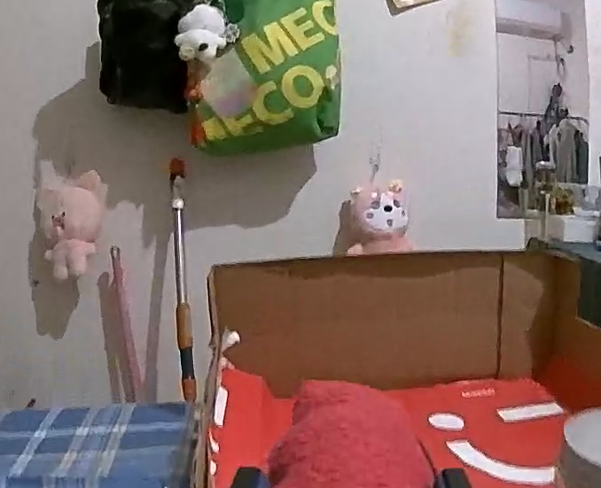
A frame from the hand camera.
Input: Depth reading at point (406, 290)?
Output: 1.7 ft.
Input: what depth is point (411, 157) at
Output: 4.5 ft.
Input: What's nearer the camera in this picture, point (27, 267) or point (215, 117)?
Output: Point (215, 117).
Input: Guess how far point (387, 158) is from the lens.
Output: 4.4 ft.
Input: What distance separates point (572, 135) from the camera?
Output: 4.5 ft.
Input: Determine whether point (222, 269) is positioned at a distance of less than 4 ft from the camera.
Output: Yes.
